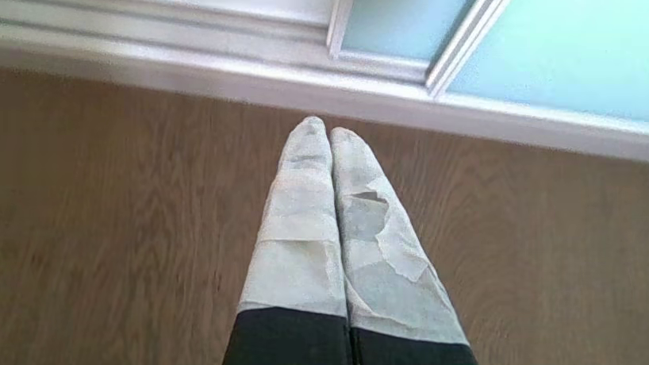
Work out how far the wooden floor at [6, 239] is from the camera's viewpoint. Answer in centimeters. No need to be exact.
around 61cm
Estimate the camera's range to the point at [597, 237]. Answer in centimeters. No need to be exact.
around 73cm
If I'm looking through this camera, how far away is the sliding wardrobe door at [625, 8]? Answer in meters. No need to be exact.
around 0.48m
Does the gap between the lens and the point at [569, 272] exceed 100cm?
nope
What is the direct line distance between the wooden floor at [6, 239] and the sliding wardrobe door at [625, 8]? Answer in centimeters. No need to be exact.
around 73cm
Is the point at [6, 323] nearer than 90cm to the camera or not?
yep
